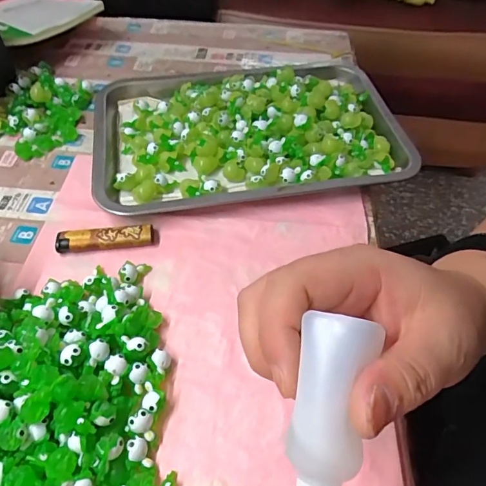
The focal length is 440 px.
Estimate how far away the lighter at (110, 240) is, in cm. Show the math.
Edges: (54, 243), (154, 235)
Actual size ≈ 8.6 cm
Size in pixels = √((154 − 54)² + (243 − 235)²) = 100 px
Distance = focal length × actual size / size in pixels = 440 × 8.6 / 100 = 37.8 cm
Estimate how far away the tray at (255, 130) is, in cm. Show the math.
Edges: (92, 179), (419, 153)
Actual size ≈ 35.3 cm
Size in pixels = √((419 − 92)² + (179 − 153)²) = 328 px
Distance = focal length × actual size / size in pixels = 440 × 35.3 / 328 = 47.4 cm
